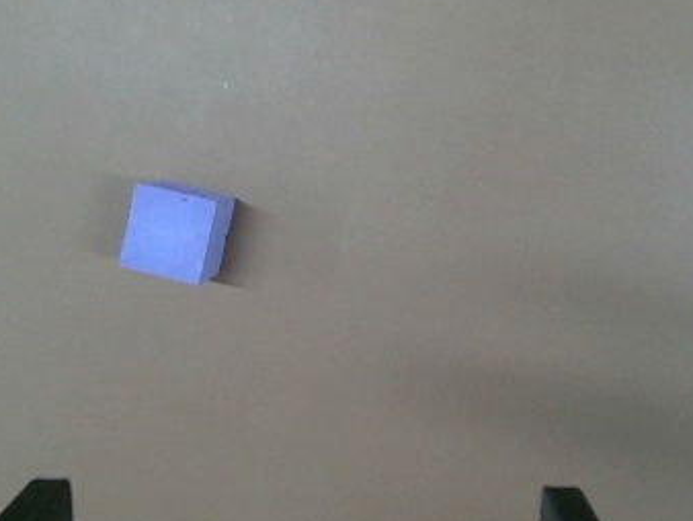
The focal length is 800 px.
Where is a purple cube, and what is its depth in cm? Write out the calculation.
Pixel: (179, 224)
Endpoints: (127, 221), (223, 242)
Apparent span = sqrt((223 - 127)^2 + (242 - 221)^2) = 98 px
Real span: about 6.7 cm
Distance from the camera = focal length * real span / apparent span = 800 * 6.7 / 98 = 54.7 cm
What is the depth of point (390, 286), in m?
0.598
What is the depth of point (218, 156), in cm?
59.7
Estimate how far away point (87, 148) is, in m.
0.603
